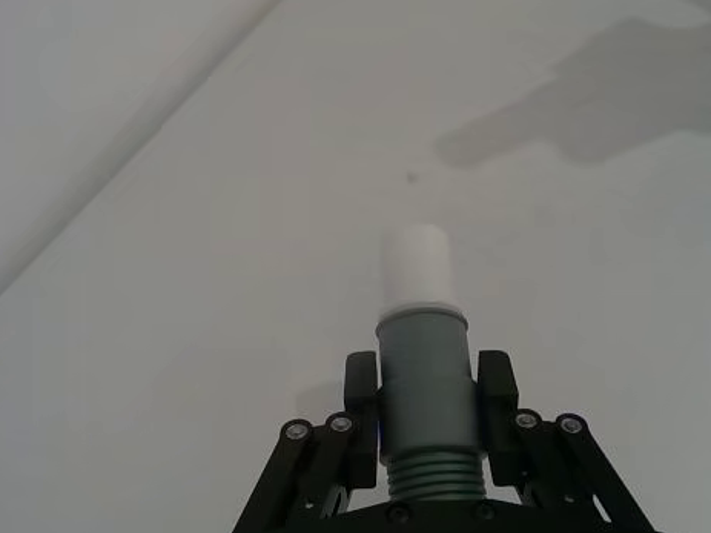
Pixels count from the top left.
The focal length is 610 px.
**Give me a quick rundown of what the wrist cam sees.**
A black two-jaw gripper at the bottom is holding a grey cylindrical item with a white rounded end and a ribbed base. Behind it is a plain pale surface with a diagonal edge at the upper left. A shadow falls across the upper right.

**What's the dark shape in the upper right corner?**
It's a shadow cast on the pale surface.

**I'm trying to tell which is farther from the camera, the point at x=426, y=374 or the point at x=416, y=266.**
The point at x=416, y=266

**Depth to the point at x=575, y=346, please.**
23.9 centimetres

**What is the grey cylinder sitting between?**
It's between the two black jaws of the gripper.

